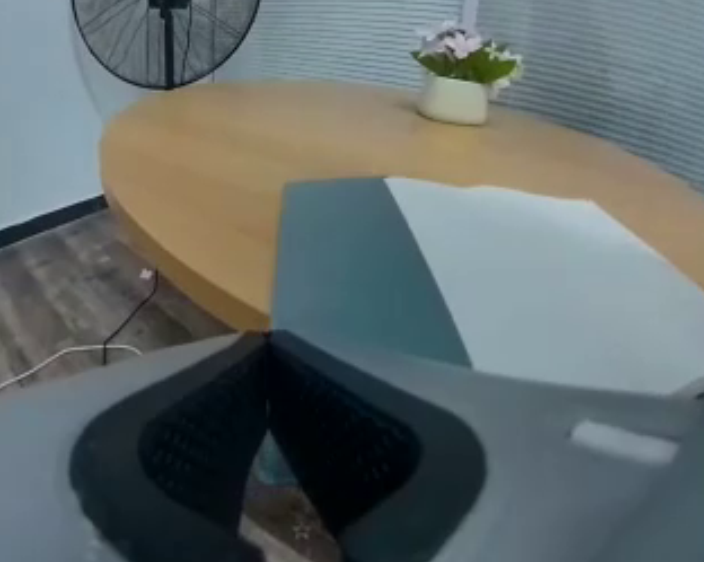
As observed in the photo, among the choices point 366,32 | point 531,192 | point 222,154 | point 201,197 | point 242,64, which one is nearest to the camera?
point 201,197

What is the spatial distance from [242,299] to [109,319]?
3.454ft

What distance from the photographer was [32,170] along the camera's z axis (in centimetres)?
93.1

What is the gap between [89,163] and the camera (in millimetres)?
1135

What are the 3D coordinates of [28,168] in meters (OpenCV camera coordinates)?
(-1.262, -0.356, 0.909)

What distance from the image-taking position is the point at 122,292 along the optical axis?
1.03 meters

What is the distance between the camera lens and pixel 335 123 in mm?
441

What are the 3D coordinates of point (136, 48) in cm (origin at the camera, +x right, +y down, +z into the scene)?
(-75.3, -79.7, 84.6)

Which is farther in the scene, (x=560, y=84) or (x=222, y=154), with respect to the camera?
(x=560, y=84)

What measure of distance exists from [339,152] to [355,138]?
61 millimetres

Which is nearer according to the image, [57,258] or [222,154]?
[222,154]

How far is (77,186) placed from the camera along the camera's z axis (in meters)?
1.15

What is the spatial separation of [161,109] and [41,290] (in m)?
1.00

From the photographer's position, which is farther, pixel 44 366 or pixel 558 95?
pixel 558 95

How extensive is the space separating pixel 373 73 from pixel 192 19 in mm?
706

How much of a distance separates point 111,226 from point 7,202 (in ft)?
1.53

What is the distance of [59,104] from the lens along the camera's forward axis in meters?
0.89

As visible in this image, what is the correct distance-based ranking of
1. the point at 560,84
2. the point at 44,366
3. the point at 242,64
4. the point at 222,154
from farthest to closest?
1. the point at 242,64
2. the point at 560,84
3. the point at 44,366
4. the point at 222,154

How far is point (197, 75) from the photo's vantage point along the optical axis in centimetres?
100.2

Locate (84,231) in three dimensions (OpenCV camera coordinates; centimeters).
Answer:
(-114.6, -14.5, 119.3)

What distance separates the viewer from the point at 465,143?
446mm

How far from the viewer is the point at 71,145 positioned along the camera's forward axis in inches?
40.17

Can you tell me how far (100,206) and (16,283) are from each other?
0.57 m
